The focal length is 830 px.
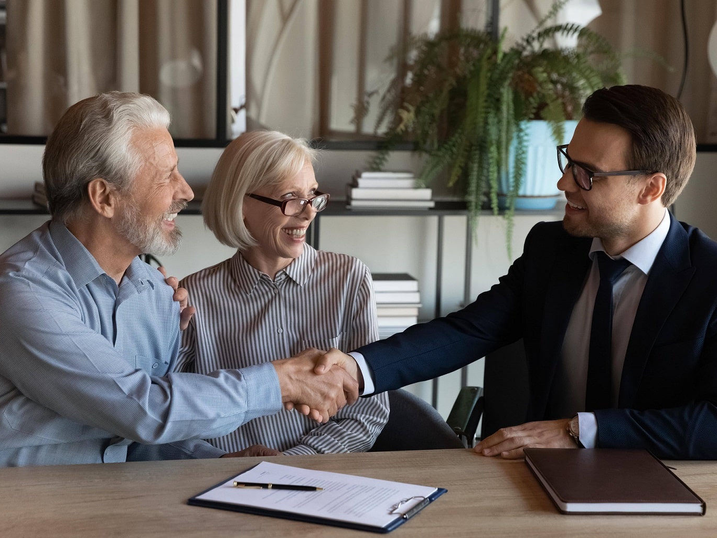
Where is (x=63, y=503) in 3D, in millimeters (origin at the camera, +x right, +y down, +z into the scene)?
(-470, 374, 1333)

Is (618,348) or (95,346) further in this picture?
(618,348)

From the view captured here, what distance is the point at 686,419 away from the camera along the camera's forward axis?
157 cm

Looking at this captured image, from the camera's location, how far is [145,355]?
6.11ft

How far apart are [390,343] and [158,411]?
26.5 inches

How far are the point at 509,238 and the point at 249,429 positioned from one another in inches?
62.3

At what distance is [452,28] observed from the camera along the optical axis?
3.50 metres

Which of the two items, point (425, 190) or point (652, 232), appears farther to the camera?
point (425, 190)

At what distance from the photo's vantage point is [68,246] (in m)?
1.70

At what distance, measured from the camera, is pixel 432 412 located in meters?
2.04

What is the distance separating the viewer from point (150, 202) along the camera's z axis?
5.97 ft

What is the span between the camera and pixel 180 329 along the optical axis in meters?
2.03

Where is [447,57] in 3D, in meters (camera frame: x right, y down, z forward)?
(0.38, -0.89, 3.51)

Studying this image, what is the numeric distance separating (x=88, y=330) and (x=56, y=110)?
6.55 ft

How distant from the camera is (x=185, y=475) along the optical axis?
1.45 m

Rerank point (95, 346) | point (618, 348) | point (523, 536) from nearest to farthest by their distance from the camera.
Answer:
point (523, 536) < point (95, 346) < point (618, 348)

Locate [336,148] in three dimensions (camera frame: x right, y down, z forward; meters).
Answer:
(-0.09, -0.51, 3.49)

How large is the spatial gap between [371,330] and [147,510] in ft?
2.98

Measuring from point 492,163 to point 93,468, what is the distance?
6.82ft

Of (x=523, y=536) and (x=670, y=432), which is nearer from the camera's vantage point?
(x=523, y=536)

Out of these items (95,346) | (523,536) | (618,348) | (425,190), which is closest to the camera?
(523,536)

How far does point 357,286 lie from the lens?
2.12 metres

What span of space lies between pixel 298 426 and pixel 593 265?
0.82m
